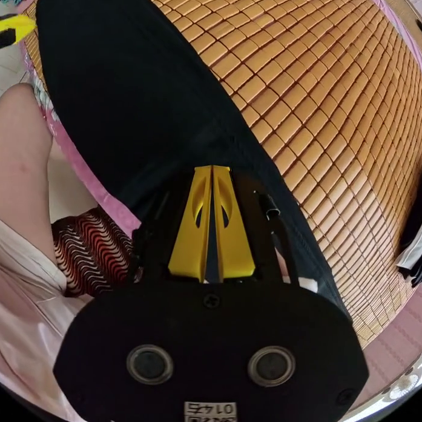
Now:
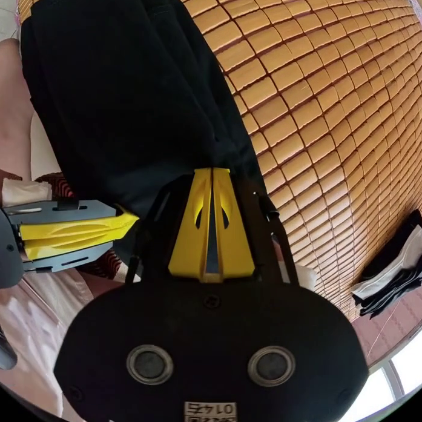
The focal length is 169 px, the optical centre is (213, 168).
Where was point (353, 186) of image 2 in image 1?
[358, 151]
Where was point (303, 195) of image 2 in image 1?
[316, 167]
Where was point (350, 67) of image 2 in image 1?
[318, 54]
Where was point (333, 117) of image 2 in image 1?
[318, 95]
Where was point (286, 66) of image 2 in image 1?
[267, 65]
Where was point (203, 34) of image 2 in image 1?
[198, 54]
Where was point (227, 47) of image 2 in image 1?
[218, 61]
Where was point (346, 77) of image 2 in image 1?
[318, 62]
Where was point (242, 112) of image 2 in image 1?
[241, 107]
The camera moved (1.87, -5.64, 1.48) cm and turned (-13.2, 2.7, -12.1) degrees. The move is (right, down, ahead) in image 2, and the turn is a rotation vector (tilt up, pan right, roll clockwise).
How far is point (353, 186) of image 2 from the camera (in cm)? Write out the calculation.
Match in image 1: (358, 151)
Lens distortion: too large to triangulate
Depth by eye ≈ 20.4 cm
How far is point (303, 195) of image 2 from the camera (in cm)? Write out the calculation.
Match in image 1: (316, 167)
Lens distortion: too large to triangulate
Depth by eye ≈ 20.2 cm
